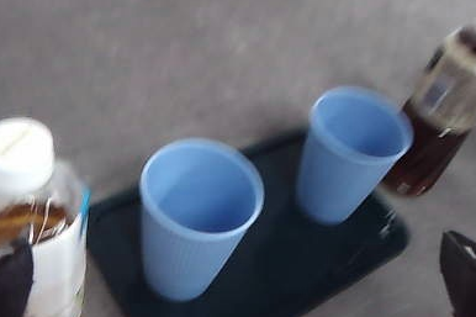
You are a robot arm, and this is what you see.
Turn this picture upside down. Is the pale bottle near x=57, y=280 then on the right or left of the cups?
Right
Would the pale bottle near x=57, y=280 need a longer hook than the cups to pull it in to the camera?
No
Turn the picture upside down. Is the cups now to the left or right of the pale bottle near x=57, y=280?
Left
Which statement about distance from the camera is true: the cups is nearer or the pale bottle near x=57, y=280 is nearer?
The pale bottle is nearer
